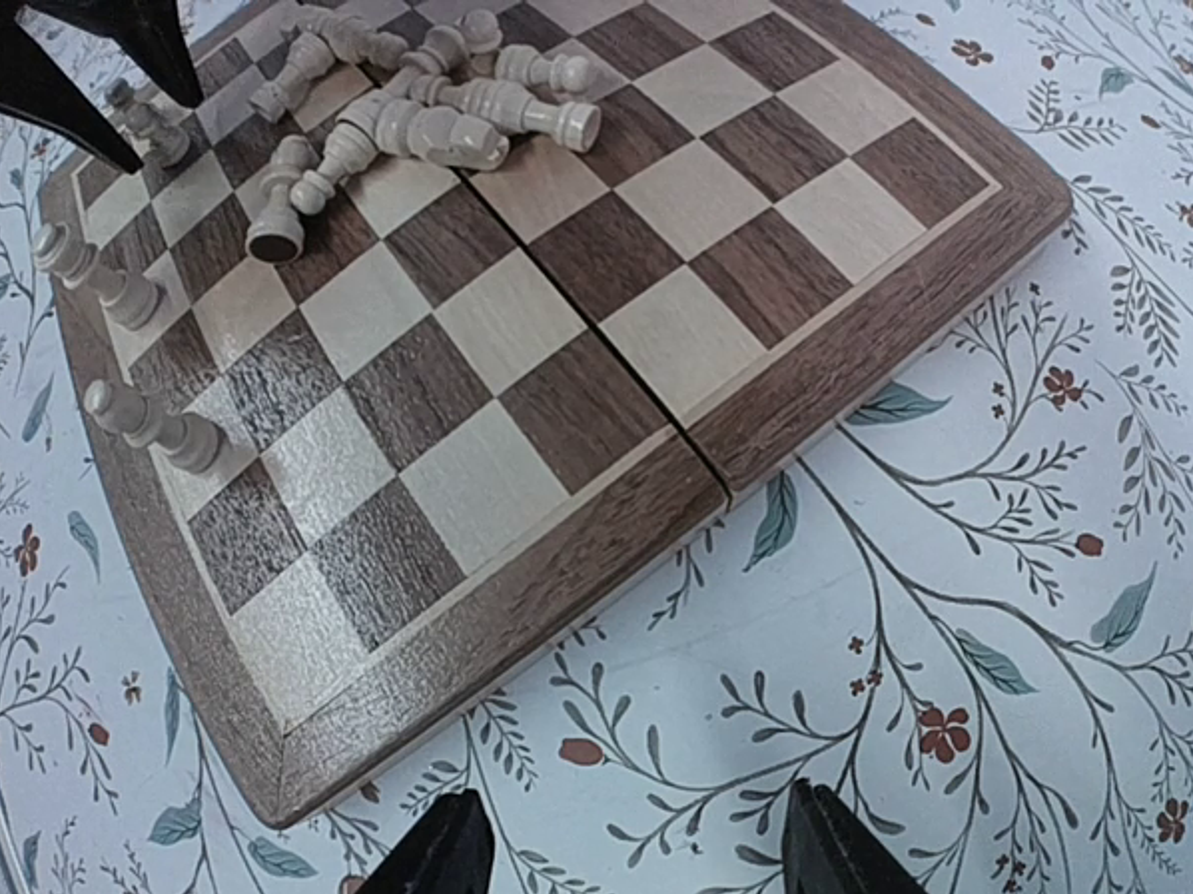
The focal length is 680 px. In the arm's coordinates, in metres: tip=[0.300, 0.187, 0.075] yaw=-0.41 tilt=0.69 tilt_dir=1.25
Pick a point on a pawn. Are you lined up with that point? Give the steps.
Pawn: pixel (126, 414)
Spot straight below the gripper: (650, 752)
Error right in the picture ≈ -0.119 m
Error up in the picture ≈ 0.076 m
Picture right, in the arm's axes = (cos(yaw), sin(yaw)) = (cos(-0.41), sin(-0.41)) = (0.917, -0.399)
Picture up, in the arm's axes = (-sin(yaw), cos(yaw)) = (0.399, 0.917)
Move = error right * picture right + error up * picture up = -0.119 * (0.917, -0.399) + 0.076 * (0.399, 0.917) = (-0.079, 0.117) m
Goal = tip + move = (0.300, 0.187) + (-0.079, 0.117) = (0.221, 0.304) m
Length of the move = sqrt((-0.079)^2 + 0.117^2) = 0.141 m
Lined up (within 0.02 m)? 0.141 >= 0.02, so no
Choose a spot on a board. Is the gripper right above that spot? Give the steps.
Board: pixel (525, 370)
Spot straight below the gripper: (650, 752)
Error right in the picture ≈ -0.027 m
Error up in the picture ≈ 0.092 m
Picture right, in the arm's axes = (cos(yaw), sin(yaw)) = (cos(-0.41), sin(-0.41)) = (0.917, -0.399)
Picture up, in the arm's axes = (-sin(yaw), cos(yaw)) = (0.399, 0.917)
Move = error right * picture right + error up * picture up = -0.027 * (0.917, -0.399) + 0.092 * (0.399, 0.917) = (0.012, 0.095) m
Goal = tip + move = (0.300, 0.187) + (0.012, 0.095) = (0.312, 0.282) m
Length of the move = sqrt(0.012^2 + 0.095^2) = 0.096 m
Lined up (within 0.02 m)? 0.096 >= 0.02, so no
